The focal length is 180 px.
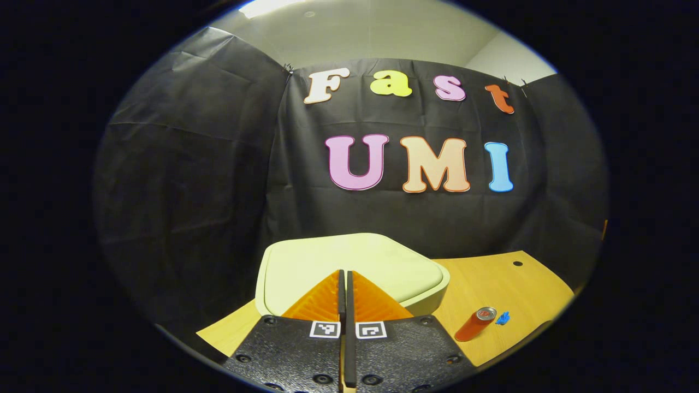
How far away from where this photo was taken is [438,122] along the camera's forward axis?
685mm

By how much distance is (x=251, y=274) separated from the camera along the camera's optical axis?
67.8 cm

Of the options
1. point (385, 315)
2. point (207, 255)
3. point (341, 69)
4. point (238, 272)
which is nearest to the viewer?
point (385, 315)

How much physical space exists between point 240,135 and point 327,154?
41.9 centimetres

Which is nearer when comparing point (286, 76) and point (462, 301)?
point (462, 301)

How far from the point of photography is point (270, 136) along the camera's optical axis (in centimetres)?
79.4

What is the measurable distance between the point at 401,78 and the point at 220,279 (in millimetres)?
1407

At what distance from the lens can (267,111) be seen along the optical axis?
72.3 cm

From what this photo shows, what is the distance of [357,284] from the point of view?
12.4cm

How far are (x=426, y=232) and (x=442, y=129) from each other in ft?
1.856

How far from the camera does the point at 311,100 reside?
78.1 centimetres

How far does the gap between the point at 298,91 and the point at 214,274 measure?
1125mm

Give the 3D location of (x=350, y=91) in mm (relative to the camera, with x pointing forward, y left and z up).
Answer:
(748, -4, 637)

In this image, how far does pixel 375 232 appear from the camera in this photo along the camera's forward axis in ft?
2.499

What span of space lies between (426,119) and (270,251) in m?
0.860

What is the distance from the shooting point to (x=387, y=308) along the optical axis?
0.288 feet

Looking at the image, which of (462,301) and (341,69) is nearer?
(462,301)

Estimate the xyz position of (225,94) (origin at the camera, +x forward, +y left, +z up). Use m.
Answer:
(0.432, 0.501, 0.481)

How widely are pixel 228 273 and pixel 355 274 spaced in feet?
2.351

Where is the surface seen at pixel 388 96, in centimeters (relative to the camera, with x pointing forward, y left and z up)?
(71.8, -19.8, 59.0)

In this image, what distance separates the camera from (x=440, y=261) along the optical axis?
654 mm

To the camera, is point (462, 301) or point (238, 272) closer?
point (462, 301)

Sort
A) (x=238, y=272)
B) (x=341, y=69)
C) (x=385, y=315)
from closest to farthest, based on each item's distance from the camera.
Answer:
(x=385, y=315)
(x=238, y=272)
(x=341, y=69)
